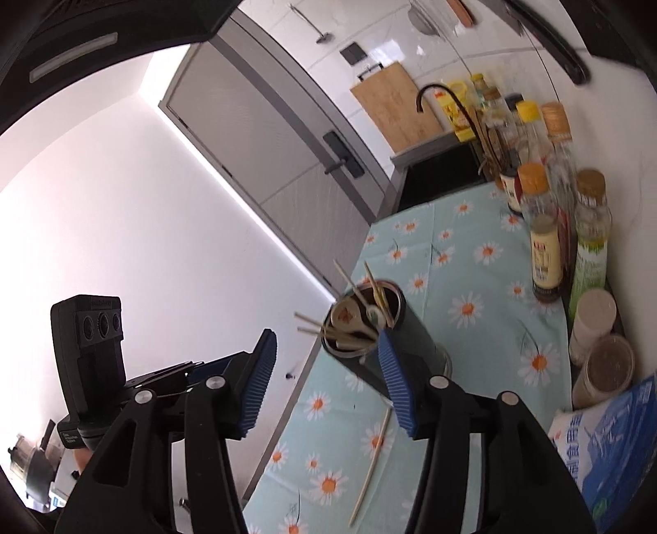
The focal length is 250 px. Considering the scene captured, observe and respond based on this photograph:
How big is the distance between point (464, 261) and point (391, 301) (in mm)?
243

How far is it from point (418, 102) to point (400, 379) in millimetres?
906

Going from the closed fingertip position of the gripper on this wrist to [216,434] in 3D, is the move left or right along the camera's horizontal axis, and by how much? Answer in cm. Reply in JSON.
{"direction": "left", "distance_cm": 3.0}

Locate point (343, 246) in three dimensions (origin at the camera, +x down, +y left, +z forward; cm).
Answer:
(-17.0, -11.4, 166.7)

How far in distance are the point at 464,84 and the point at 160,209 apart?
1681 mm

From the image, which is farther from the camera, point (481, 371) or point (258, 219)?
point (258, 219)

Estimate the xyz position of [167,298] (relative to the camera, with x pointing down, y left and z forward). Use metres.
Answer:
(0.150, 0.901, 1.225)

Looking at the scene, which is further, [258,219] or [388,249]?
[258,219]

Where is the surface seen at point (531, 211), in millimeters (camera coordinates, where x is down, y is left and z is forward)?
(-71, -237, 213)

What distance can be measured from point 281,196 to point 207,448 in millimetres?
1592

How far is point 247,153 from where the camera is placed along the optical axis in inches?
53.41

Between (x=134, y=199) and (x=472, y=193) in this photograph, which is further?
(x=134, y=199)

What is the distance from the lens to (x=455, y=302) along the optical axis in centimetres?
38.9

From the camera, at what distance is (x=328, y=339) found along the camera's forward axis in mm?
288

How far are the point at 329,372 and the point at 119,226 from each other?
1393mm

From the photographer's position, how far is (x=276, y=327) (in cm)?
171.7

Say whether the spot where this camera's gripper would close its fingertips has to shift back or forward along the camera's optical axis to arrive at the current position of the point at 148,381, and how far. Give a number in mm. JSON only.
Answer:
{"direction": "forward", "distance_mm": 32}

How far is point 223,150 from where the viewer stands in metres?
1.38

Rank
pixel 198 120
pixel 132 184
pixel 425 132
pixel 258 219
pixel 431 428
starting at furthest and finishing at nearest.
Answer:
pixel 258 219
pixel 198 120
pixel 132 184
pixel 425 132
pixel 431 428

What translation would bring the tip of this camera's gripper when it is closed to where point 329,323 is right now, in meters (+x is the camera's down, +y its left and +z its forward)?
(0.026, -0.003, 0.177)

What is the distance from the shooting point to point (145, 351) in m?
1.07

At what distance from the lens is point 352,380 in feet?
1.36

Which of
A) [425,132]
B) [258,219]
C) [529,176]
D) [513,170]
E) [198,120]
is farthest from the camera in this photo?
[258,219]

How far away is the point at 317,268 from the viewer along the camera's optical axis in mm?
1917

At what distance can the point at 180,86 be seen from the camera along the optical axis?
1.06m

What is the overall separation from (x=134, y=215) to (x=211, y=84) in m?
0.88

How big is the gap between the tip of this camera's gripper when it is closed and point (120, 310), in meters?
0.20
